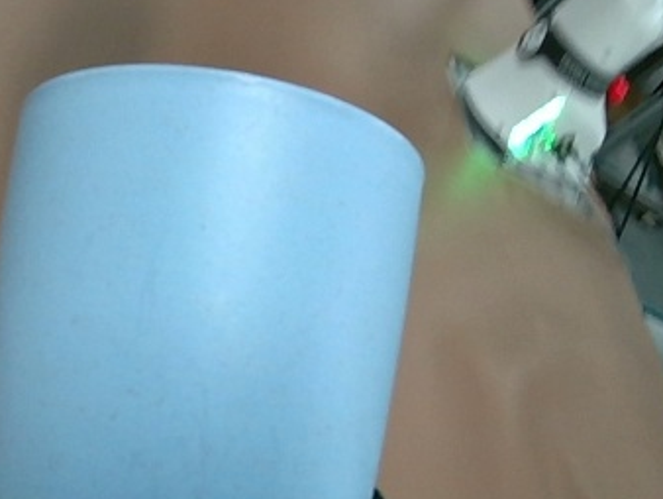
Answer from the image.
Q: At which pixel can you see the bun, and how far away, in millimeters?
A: No bun in view.
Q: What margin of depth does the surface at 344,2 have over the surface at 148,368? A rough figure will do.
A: Around 907 millimeters.
